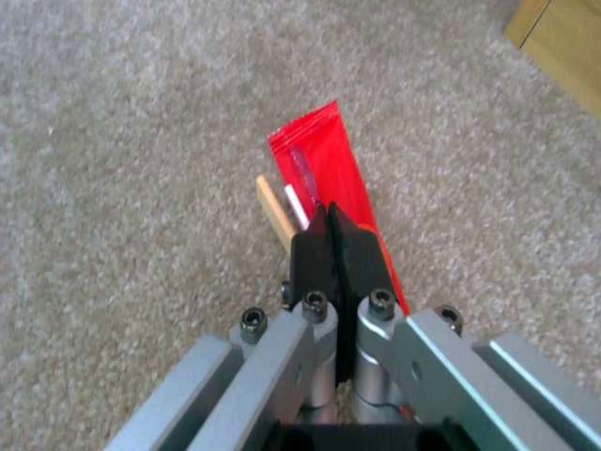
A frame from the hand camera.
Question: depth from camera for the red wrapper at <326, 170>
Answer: 153 millimeters

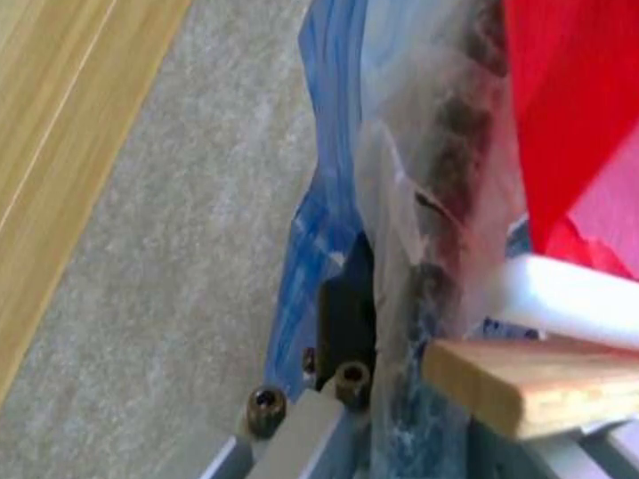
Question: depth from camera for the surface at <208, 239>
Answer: 434 millimeters

